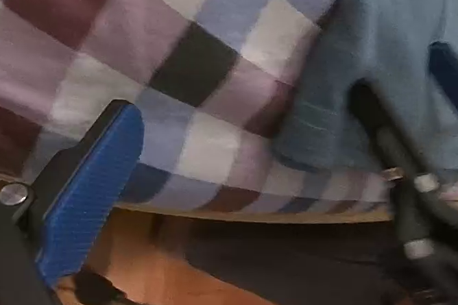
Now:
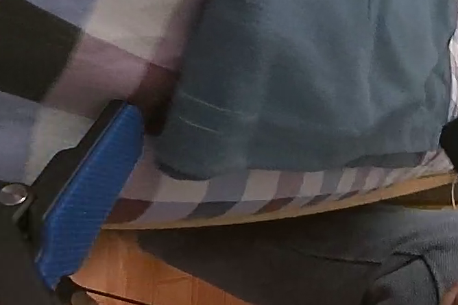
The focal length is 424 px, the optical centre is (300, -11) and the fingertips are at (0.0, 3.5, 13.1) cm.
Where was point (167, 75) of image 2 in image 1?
[288, 89]
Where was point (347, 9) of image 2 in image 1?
[416, 42]
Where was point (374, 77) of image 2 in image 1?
[433, 99]
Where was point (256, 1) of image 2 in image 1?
[361, 36]
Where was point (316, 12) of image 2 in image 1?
[396, 44]
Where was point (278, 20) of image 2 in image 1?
[373, 49]
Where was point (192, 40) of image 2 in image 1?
[307, 63]
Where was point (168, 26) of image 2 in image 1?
[293, 52]
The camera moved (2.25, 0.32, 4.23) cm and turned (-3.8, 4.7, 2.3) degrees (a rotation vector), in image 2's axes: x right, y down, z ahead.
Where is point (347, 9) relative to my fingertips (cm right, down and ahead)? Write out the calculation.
Same point in image 1: (416, 42)
Lens distortion: too large to triangulate
Depth by eye ≈ 16.0 cm
Right of the camera = (x - centre x) × depth / focal length = (347 - 300) × 16.0 / 424 = 1.8 cm
Down from the camera = (y - centre y) × depth / focal length = (9 - (-11)) × 16.0 / 424 = 0.8 cm
Offset = (right, down, depth) - fingertips = (1.8, 0.8, 16.0) - (0.0, 3.5, 13.1) = (1.8, -2.7, 2.9) cm
Would closing now pinch that exact spot? no
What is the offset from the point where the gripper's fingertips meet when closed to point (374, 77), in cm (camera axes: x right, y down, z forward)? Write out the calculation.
Same point in image 1: (433, 99)
Lens distortion: too large to triangulate
Depth by eye ≈ 18.9 cm
Right of the camera = (x - centre x) × depth / focal length = (374 - 300) × 18.9 / 424 = 3.3 cm
Down from the camera = (y - centre y) × depth / focal length = (77 - (-11)) × 18.9 / 424 = 3.9 cm
Offset = (right, down, depth) - fingertips = (3.3, 3.9, 18.9) - (0.0, 3.5, 13.1) = (3.3, 0.4, 5.8) cm
Would closing now pinch that exact spot? no
